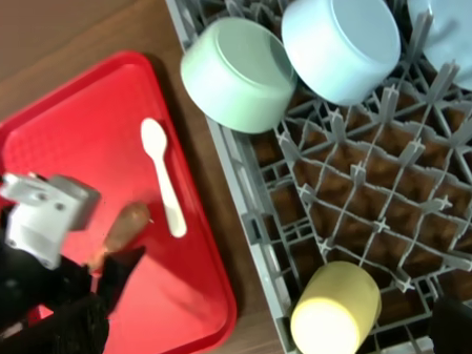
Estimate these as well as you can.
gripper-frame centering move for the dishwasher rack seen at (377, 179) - 11.7 centimeters right, 7.5 centimeters down
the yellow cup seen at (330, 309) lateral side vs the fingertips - right
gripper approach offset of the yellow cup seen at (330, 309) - 14.0 centimeters
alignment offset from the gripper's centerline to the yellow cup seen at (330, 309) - 4.9 centimeters right, 13.4 centimeters down
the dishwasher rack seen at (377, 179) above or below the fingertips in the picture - above
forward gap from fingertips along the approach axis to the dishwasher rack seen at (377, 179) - 27.2 centimeters
